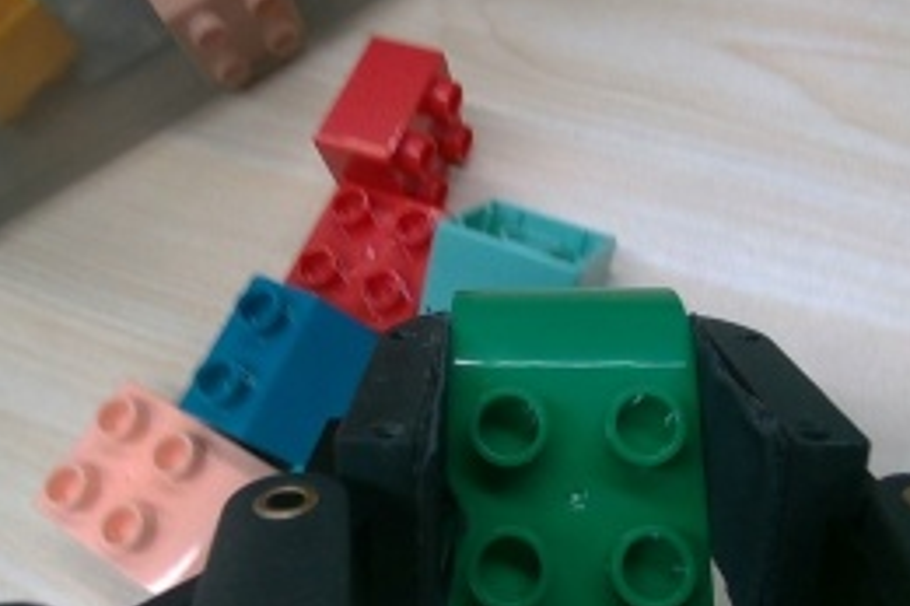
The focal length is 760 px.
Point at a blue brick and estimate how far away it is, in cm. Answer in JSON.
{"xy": [278, 373], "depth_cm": 15.0}
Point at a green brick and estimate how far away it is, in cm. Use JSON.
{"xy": [572, 404], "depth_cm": 9.3}
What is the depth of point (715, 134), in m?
0.193
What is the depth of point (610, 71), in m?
0.204
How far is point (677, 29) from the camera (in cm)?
20.7
